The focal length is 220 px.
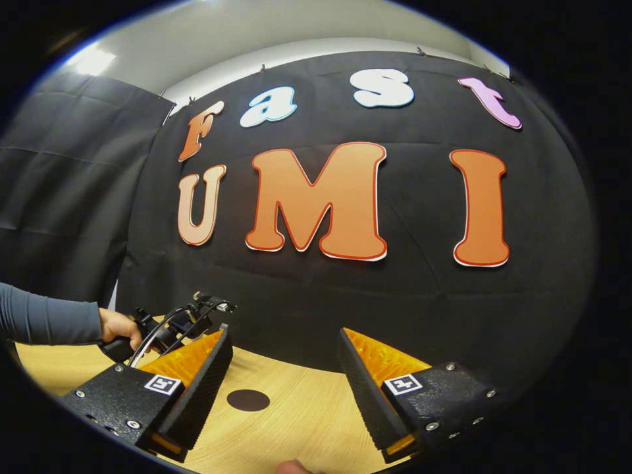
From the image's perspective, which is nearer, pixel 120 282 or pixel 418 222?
pixel 418 222

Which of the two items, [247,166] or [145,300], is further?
[145,300]

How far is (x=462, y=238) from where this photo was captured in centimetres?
35.5

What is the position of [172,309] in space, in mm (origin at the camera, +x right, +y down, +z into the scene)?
(-595, 349, 690)

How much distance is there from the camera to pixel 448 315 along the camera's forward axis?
0.360 meters

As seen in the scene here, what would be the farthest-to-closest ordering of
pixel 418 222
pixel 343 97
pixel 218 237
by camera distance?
1. pixel 218 237
2. pixel 343 97
3. pixel 418 222

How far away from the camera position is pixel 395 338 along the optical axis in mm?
403

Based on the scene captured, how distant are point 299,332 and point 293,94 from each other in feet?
2.716

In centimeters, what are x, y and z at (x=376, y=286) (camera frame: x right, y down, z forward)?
(13.0, 11.7, 42.2)

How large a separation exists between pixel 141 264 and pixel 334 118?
3.279 feet

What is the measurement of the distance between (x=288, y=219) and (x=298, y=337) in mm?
344

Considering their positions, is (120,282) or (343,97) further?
(120,282)

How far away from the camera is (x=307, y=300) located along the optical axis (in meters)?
0.480

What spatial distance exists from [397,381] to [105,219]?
1.135 meters

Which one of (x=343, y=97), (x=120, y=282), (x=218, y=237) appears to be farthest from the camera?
(x=120, y=282)

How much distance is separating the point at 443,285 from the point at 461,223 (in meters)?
0.146

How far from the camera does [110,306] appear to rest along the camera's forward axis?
61.1 cm

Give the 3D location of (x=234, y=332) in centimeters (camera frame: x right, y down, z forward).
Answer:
(-24.7, 34.3, 56.6)

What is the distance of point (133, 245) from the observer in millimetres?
706

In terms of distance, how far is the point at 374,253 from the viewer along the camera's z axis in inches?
16.59

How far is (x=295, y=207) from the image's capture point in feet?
1.634

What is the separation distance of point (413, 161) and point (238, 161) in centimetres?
50.4

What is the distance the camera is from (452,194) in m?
0.364
